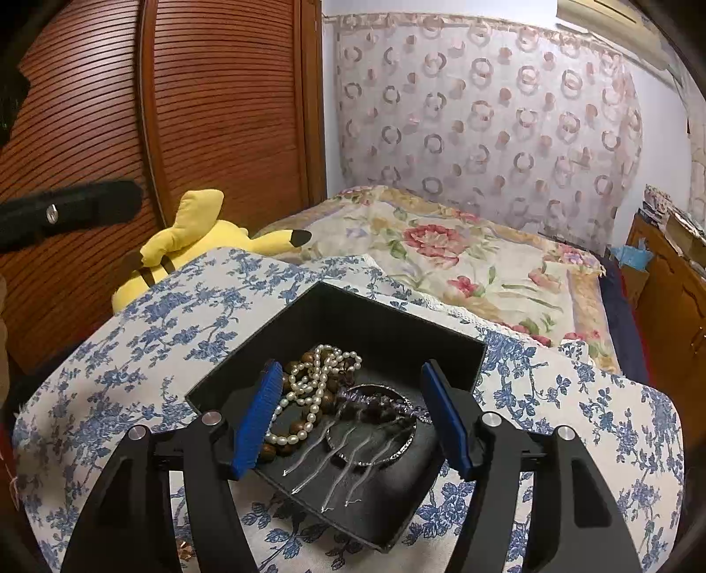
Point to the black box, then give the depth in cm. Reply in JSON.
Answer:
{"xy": [384, 326], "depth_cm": 18.5}

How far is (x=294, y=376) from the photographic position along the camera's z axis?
0.611ft

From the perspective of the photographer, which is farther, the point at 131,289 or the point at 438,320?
the point at 131,289

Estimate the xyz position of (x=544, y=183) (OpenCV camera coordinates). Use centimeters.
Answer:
(130.0, -76.9, 137.5)

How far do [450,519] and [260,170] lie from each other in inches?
45.42

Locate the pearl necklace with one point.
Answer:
(308, 392)

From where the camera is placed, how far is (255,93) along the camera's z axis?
772 mm

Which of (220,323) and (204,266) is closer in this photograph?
(220,323)

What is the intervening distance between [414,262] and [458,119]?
1.350 metres

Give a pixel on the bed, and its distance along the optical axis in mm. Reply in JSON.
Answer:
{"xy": [441, 255], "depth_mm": 897}

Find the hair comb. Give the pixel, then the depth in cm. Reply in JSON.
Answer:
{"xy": [366, 410], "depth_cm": 17.4}

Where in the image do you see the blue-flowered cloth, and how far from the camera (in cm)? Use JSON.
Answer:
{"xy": [154, 318], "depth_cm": 26.0}

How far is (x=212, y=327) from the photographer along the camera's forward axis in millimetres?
248

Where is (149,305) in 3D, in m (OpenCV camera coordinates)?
(-0.258, 0.010, 0.278)

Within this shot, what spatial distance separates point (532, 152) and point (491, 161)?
0.318m

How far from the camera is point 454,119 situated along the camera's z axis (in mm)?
1462

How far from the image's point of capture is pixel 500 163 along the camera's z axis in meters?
1.481

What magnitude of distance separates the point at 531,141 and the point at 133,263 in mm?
2074

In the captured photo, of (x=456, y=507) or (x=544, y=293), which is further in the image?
(x=544, y=293)

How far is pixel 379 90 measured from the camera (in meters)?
1.563

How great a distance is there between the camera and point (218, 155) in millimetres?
770

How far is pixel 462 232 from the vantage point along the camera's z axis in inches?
41.41
